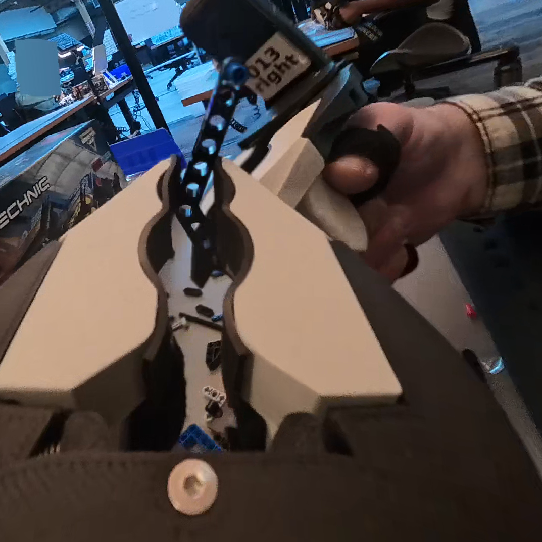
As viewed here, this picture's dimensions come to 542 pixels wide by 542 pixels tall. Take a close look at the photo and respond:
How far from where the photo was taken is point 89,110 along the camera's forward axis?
9.364ft

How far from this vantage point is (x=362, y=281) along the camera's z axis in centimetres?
9.0

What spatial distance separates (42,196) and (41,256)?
297 millimetres

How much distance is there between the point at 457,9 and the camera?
163.7 centimetres

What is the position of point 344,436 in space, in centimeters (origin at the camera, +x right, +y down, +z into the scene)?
(0.9, 2.3, 6.6)

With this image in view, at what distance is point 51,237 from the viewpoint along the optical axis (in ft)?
1.10

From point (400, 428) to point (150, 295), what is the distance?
0.152 ft

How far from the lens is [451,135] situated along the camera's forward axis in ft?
0.83

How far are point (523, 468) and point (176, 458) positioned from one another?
0.05 meters

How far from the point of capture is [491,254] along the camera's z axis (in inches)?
13.06

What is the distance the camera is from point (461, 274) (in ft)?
1.13

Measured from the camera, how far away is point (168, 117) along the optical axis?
446.0 centimetres

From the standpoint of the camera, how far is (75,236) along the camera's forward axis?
0.09 metres

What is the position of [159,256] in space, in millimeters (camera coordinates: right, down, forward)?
(-30, -4, 104)

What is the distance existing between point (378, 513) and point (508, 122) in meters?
0.28

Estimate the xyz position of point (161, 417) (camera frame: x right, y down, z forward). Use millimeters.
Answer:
(-83, 104, 308)
